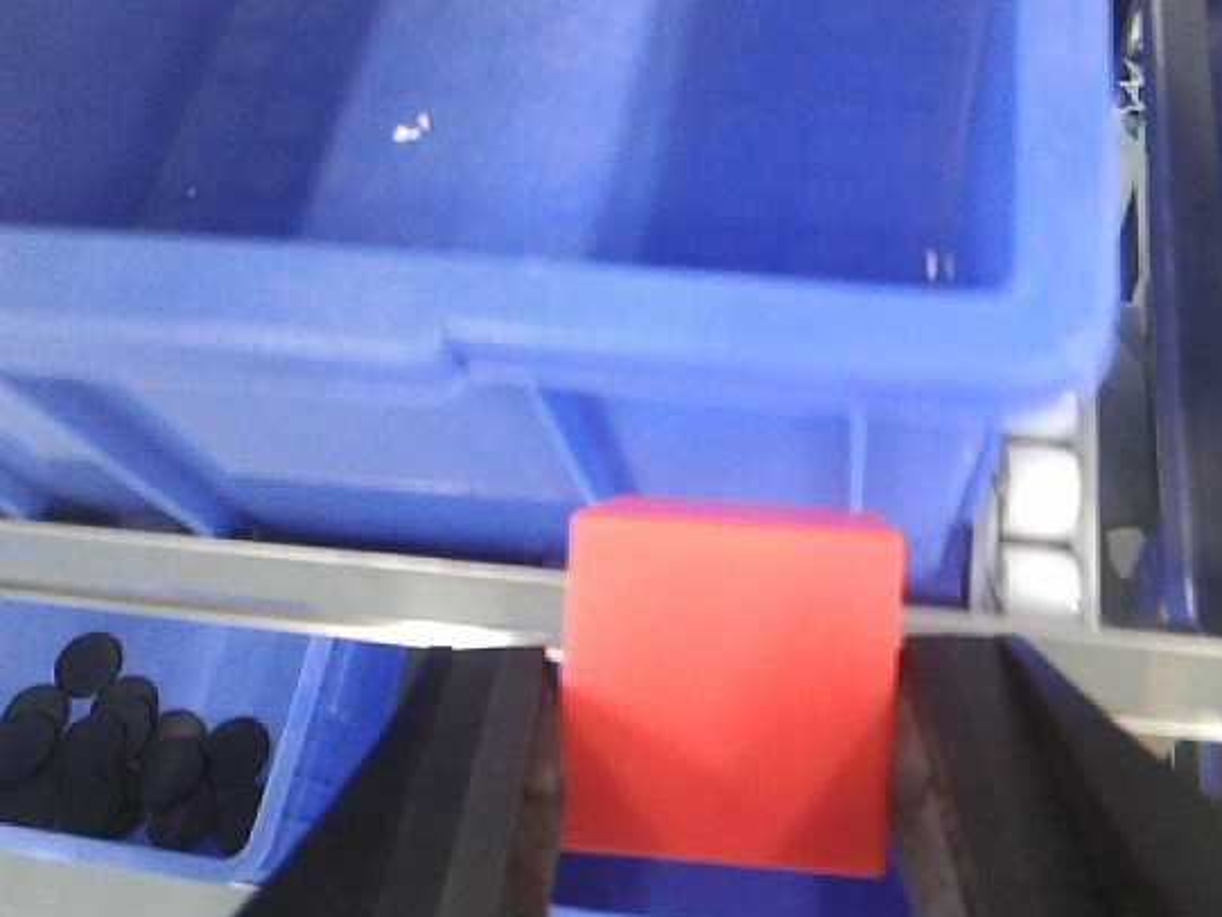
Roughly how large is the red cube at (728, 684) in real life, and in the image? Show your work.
Actual size ≈ 3.6 cm
Edges: (717, 863), (741, 505)
Size in the image = √((741 - 717)² + (863 - 505)²) = 359 px
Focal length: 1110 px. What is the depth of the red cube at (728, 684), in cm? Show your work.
Distance = focal length × actual size / size in the image = 1110 × 3.6 / 359 = 11.1 cm
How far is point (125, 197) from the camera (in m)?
0.430
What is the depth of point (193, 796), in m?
0.836
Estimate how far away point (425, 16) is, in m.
0.480
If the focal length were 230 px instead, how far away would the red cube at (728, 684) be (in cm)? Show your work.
Distance = focal length × actual size / size in the image = 230 × 3.6 / 359 = 2.3 cm
